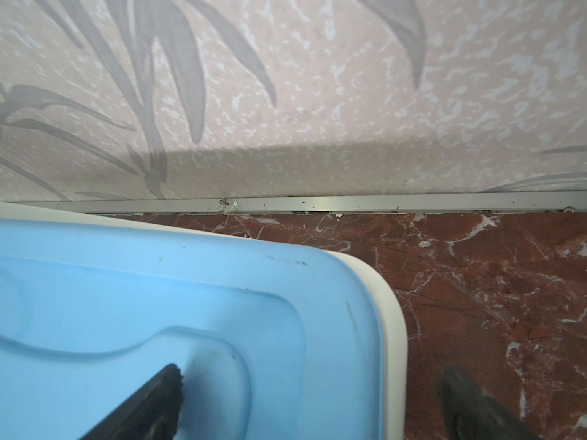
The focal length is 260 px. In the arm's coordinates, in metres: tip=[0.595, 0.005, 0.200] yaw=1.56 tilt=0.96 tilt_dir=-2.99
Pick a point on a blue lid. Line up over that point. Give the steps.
Blue lid: at (109, 296)
Spot straight below the gripper: (306, 376)
Error right in the picture ≈ -0.095 m
Error up in the picture ≈ 0.033 m
Picture right, in the arm's axes = (cos(yaw), sin(yaw)) = (cos(1.56), sin(1.56)) = (0.011, 1.000)
Picture up, in the arm's axes = (-sin(yaw), cos(yaw)) = (-1.000, 0.011)
Move = error right * picture right + error up * picture up = -0.095 * (0.011, 1.000) + 0.033 * (-1.000, 0.011) = (-0.034, -0.095) m
New position = tip + move = (0.595, 0.005) + (-0.034, -0.095) = (0.561, -0.090) m
Length of the move = sqrt((-0.034)^2 + (-0.095)^2) = 0.101 m
Lined up before moving (within 0.02 m)? 0.101 >= 0.02, so no
